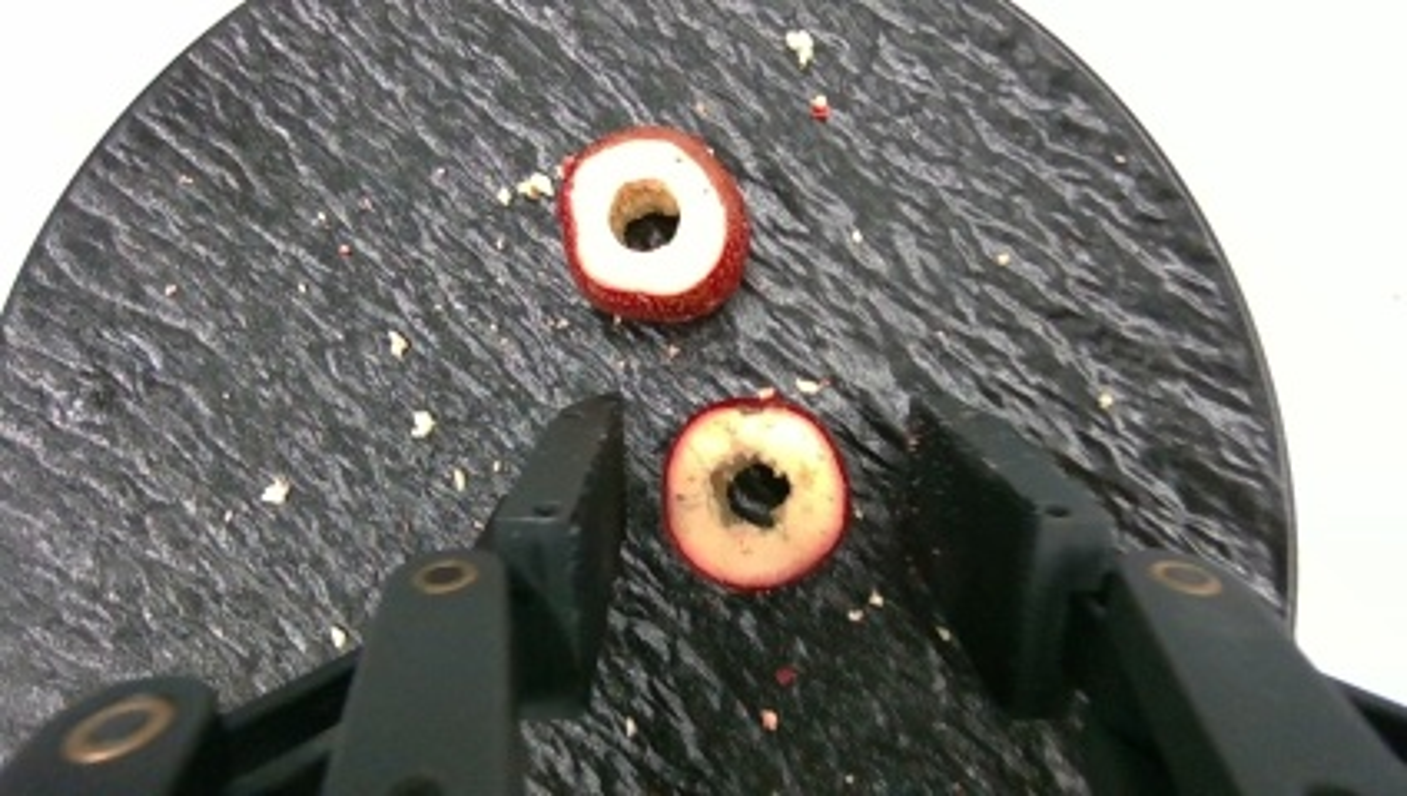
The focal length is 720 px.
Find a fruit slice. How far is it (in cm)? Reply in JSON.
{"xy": [652, 213], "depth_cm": 11.5}
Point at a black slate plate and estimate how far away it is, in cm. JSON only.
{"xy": [340, 124], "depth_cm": 12.6}
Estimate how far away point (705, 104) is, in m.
0.123
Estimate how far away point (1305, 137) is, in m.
0.127
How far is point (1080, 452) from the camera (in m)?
0.112
